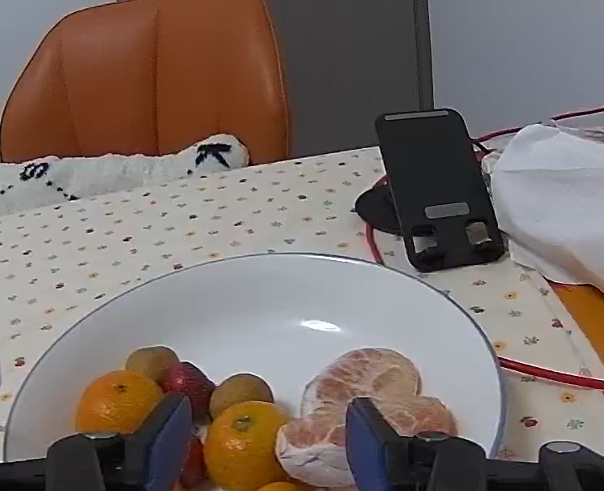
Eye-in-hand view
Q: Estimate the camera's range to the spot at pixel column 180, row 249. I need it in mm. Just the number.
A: 433
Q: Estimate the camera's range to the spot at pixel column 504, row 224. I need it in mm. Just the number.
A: 372
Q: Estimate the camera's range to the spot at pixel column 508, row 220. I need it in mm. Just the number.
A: 366
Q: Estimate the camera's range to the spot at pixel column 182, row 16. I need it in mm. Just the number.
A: 814
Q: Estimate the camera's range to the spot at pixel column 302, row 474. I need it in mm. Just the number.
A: 200
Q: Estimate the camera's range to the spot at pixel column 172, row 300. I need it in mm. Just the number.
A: 315
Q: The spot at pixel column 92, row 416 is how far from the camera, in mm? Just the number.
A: 236
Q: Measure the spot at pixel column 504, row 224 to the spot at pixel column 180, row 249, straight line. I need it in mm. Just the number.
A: 227
